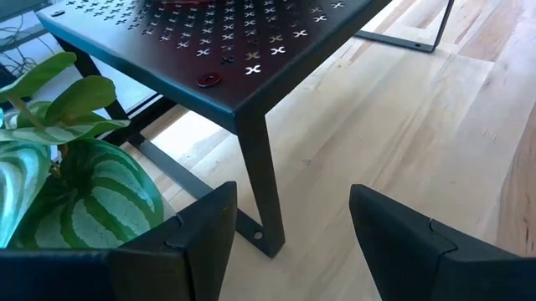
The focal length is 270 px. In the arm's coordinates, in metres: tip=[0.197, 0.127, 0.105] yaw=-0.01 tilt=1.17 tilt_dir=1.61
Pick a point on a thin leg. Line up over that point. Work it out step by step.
Thin leg: pixel (403, 43)
Where the gripper would land: (303, 292)
Error right in the image ≈ 0.156 m
Error up in the image ≈ 0.287 m
Image right, in the arm's axes = (cos(yaw), sin(yaw)) = (cos(-0.01), sin(-0.01)) = (1.000, -0.010)
Image up, in the arm's axes = (-sin(yaw), cos(yaw)) = (0.010, 1.000)
Move = error right * image right + error up * image up = 0.156 * (1.000, -0.010) + 0.287 * (0.010, 1.000) = (0.159, 0.285) m
Goal = tip + move = (0.197, 0.127) + (0.159, 0.285) = (0.356, 0.412) m
Length of the move = sqrt(0.159^2 + 0.285^2) = 0.326 m
Lined up before moving (within 0.02 m)? 0.326 >= 0.02, so no
